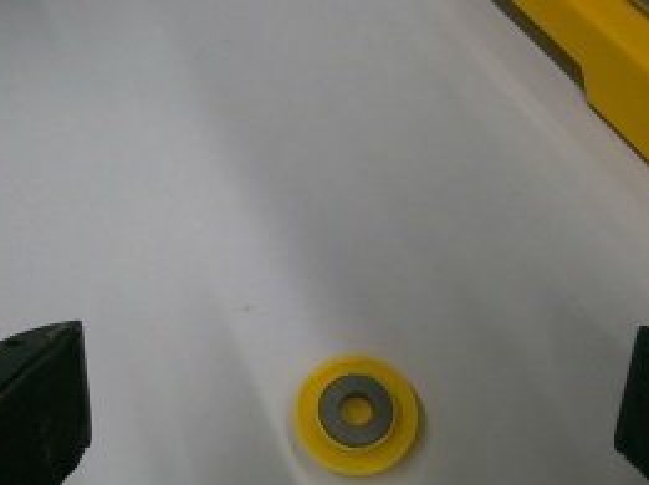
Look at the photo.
The width of the small yellow wheel at pixel column 359, row 404 is 1 inch.
